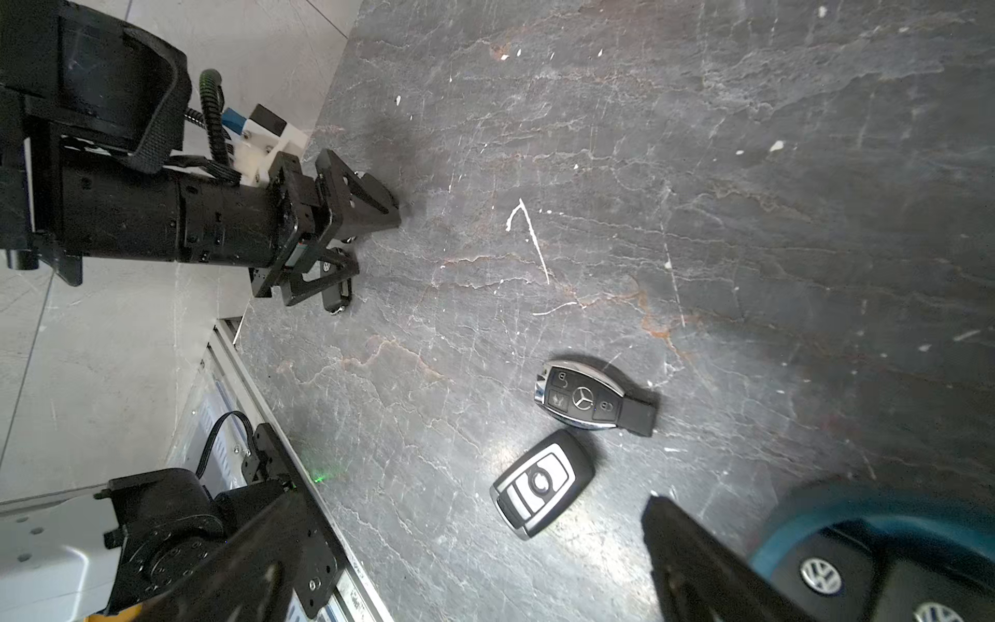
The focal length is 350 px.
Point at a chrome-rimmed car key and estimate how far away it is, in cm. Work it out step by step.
Position in the image: (578, 394)
Opposite edges: (536, 382), (655, 417)
Size in pixels = sqrt((655 - 536)^2 + (417 - 382)^2) = 124 px
True size: about 7.2 cm
Distance = focal length * true size / size in pixels = 350 * 7.2 / 124 = 20.3 cm
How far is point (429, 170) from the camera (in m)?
0.334
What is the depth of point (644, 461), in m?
0.206
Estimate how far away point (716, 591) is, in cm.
6.9
